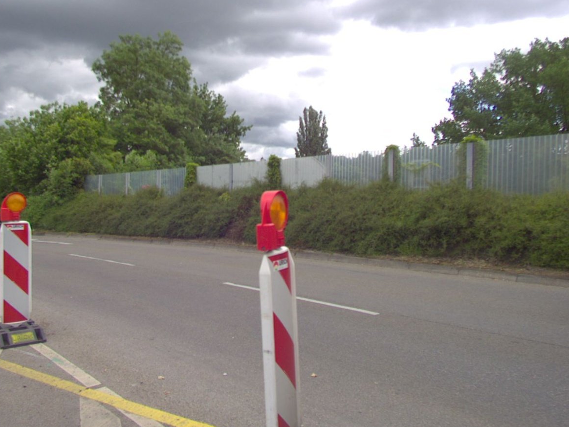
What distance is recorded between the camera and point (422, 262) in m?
10.1

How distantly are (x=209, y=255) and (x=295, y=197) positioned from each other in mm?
3735

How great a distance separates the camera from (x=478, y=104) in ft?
102

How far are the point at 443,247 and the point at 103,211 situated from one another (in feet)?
43.8

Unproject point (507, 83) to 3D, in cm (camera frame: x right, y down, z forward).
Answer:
(1454, -834, 3365)

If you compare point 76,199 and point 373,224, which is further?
point 76,199

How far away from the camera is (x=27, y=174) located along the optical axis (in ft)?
77.4

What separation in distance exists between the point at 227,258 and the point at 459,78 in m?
25.7

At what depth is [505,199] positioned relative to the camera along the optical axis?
10.8 m

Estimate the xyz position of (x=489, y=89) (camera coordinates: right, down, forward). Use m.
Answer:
(12.01, -7.14, 30.11)

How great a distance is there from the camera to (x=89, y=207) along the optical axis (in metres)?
19.4

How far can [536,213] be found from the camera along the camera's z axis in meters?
9.85

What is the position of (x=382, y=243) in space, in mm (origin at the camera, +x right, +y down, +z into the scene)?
(2158, 638, 11370)

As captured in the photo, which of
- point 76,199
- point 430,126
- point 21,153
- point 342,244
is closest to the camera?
point 342,244

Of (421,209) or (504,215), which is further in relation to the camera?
(421,209)

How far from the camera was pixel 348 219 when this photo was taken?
11917 millimetres

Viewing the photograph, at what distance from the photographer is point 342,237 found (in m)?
12.0

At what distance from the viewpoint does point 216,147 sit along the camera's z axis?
34.3 m

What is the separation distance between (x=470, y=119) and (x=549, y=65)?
563 cm

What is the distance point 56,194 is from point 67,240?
6698 millimetres

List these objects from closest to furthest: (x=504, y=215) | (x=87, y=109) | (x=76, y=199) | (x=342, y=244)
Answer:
(x=504, y=215), (x=342, y=244), (x=76, y=199), (x=87, y=109)

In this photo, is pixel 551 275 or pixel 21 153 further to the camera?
pixel 21 153

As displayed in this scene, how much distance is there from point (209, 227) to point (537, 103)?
23.5 meters
